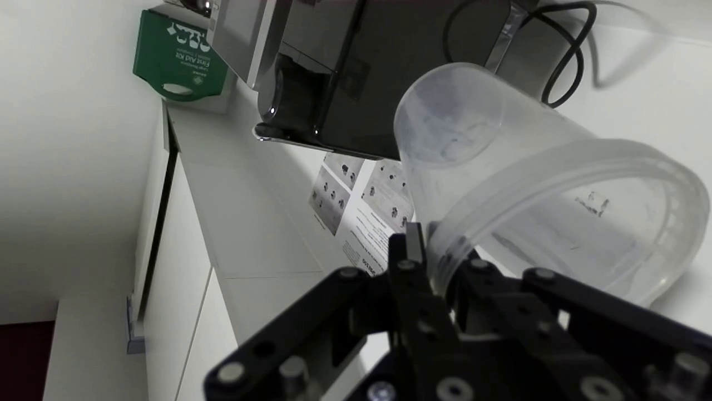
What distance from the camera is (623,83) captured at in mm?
456

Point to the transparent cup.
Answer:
(473, 127)

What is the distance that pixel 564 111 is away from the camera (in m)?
0.511

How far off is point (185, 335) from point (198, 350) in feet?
0.425

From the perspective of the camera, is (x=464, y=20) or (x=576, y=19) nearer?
(x=464, y=20)

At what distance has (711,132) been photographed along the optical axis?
388mm

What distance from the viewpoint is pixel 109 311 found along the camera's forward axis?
5.744 feet

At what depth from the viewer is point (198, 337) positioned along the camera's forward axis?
2.830 feet

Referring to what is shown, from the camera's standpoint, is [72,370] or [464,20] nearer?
[464,20]

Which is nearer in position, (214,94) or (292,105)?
(292,105)

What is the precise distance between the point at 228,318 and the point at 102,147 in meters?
1.249

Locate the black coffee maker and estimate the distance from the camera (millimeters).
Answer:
[367,83], 406 millimeters

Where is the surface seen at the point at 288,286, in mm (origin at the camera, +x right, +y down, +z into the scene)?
(-140, 195, 861)

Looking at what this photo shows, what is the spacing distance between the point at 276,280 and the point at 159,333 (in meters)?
0.640

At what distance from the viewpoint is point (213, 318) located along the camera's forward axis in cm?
78.3

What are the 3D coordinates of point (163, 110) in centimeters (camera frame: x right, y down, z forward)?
(-74.9, -35.8, 152.5)

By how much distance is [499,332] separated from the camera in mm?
96

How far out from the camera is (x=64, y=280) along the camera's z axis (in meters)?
1.824

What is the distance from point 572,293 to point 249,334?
2.207ft
